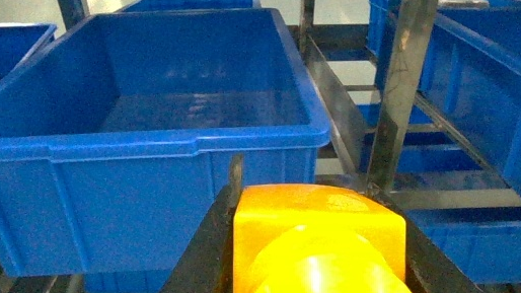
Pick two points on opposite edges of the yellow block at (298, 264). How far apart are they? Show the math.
Actual span: about 3.0 cm
Endpoints: (232, 264), (404, 264)
Span in the image = 404 - 232 = 172 px
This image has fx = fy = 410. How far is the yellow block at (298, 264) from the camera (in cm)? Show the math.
Distance from the camera = focal length * actual span / span in the image = 410 * 3.0 / 172 = 7.2 cm
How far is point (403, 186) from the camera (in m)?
0.570
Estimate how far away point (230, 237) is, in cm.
7.3
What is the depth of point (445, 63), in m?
0.724
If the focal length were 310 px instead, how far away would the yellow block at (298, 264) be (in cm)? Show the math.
Distance from the camera = focal length * actual span / span in the image = 310 * 3.0 / 172 = 5.4 cm
